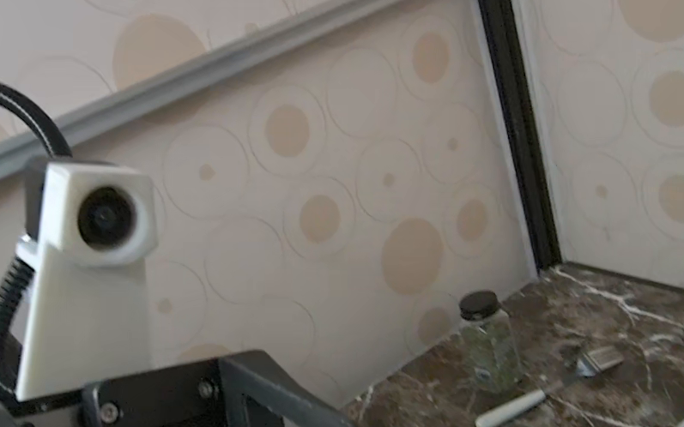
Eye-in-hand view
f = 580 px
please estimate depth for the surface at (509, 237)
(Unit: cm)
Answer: Close to 90.8 centimeters.
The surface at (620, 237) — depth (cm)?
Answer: About 80.5 centimeters.
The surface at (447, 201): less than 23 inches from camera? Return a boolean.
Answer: False
